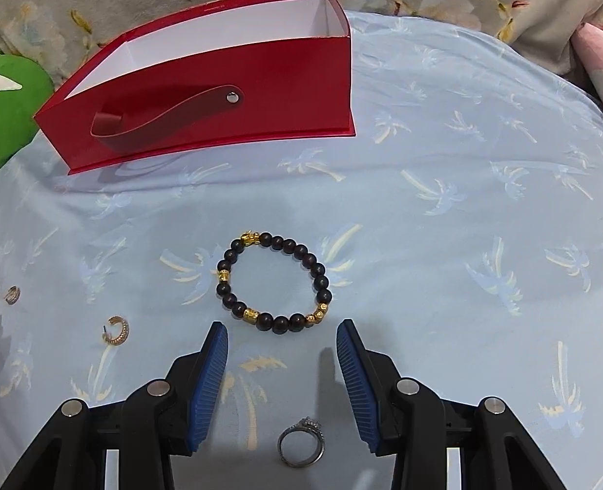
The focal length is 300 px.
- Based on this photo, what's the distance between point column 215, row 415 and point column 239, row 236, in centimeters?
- About 11 centimeters apart.
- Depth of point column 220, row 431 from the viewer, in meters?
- Somewhere near 0.12 meters.
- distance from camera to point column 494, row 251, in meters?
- About 0.17 meters.
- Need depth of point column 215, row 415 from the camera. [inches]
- The depth is 5 inches.
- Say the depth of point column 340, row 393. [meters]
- Approximately 0.13 meters.
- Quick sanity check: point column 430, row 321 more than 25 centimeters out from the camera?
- No.
